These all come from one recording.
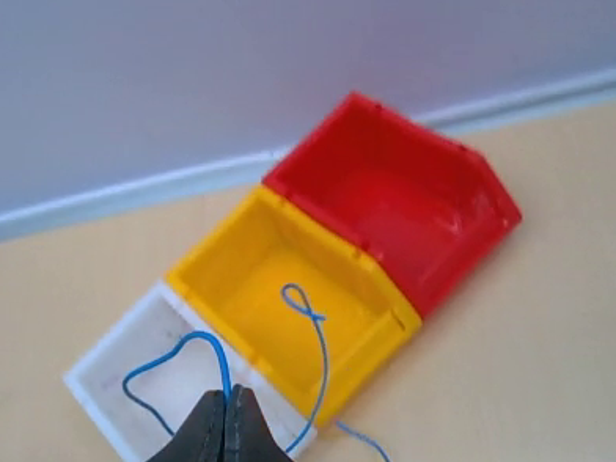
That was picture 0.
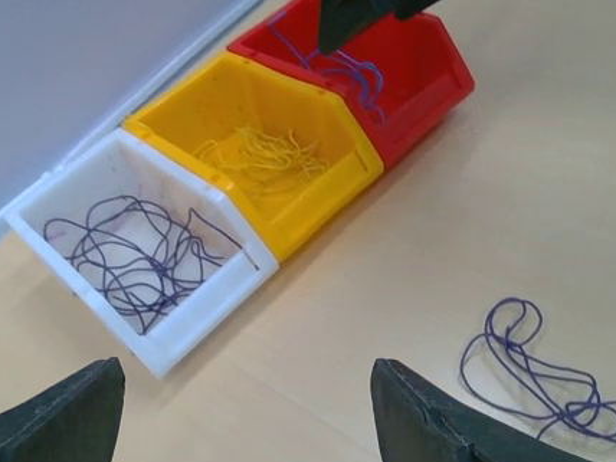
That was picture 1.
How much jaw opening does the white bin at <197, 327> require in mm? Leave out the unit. 119
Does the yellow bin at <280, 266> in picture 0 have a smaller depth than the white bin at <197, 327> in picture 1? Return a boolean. false
